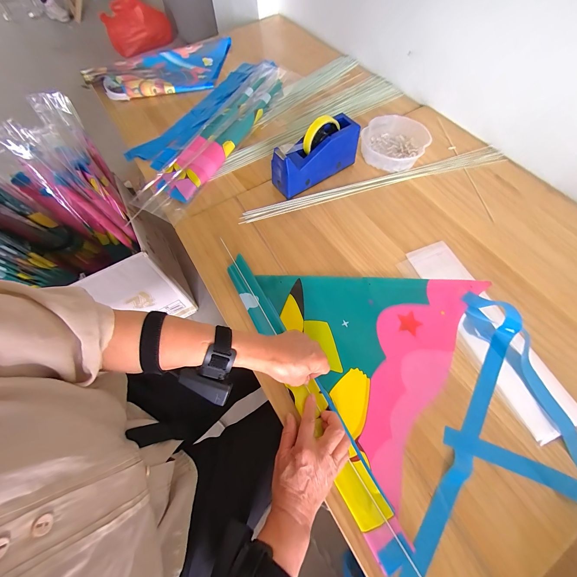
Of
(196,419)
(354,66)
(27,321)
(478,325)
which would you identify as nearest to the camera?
(27,321)

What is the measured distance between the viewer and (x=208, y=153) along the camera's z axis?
65.1cm

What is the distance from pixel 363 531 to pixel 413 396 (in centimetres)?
19.1

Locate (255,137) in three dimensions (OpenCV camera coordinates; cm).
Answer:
(-8.9, -41.3, 70.0)

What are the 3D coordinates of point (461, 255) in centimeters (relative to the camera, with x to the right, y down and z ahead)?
(35.0, -6.6, 51.9)

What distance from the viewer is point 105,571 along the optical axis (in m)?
0.190

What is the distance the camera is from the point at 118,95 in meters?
0.815

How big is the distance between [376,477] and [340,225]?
1.496 ft

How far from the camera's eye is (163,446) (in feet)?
1.143

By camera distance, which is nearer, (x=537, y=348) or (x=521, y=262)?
(x=537, y=348)

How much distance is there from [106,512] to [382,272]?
19.83 inches

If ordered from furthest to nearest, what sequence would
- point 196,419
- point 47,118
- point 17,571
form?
point 47,118 > point 196,419 > point 17,571

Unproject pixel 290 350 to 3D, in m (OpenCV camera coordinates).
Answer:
(0.003, 0.085, 0.352)

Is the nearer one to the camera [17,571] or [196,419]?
[17,571]

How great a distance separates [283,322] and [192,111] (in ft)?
2.330

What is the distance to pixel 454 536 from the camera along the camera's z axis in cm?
33.9

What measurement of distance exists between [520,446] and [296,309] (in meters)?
0.391

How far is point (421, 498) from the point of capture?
13.87 inches

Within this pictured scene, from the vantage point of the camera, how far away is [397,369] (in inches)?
16.78

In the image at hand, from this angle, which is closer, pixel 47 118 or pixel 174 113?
pixel 47 118

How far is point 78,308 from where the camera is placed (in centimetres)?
25.3

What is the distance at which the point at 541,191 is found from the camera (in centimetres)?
57.9

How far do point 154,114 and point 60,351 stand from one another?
99.6cm
